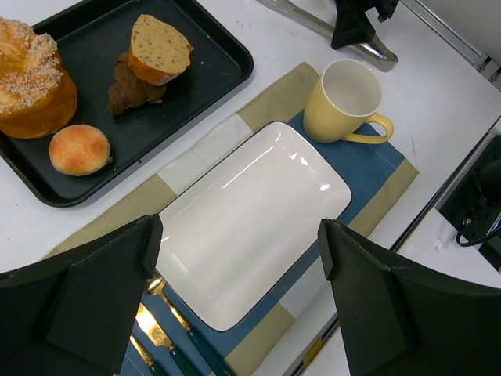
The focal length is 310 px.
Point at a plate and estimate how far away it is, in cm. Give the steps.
Location: (240, 226)
Opposite edges: (175, 291), (315, 151)
Size in the image = sqrt((315 - 175)^2 + (291 - 151)^2) = 198 px
True size ≈ 24.8 cm
Distance from the camera = focal length * true size / size in the image = 310 * 24.8 / 198 = 38.8 cm
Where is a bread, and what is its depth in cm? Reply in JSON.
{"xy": [160, 50], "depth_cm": 38.4}
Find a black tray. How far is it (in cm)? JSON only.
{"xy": [91, 31], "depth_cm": 44.8}
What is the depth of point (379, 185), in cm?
44.3
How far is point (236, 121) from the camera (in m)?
0.429
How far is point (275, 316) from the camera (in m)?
0.370
